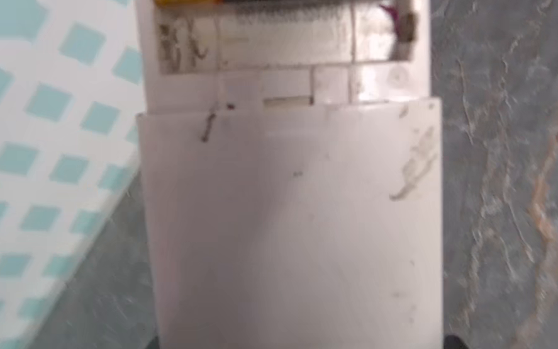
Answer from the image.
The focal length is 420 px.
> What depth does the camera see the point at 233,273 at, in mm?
81
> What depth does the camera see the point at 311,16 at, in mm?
73
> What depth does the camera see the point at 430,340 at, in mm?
82
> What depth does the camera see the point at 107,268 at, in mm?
445
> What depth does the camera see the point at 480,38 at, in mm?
261
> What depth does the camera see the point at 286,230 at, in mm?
78
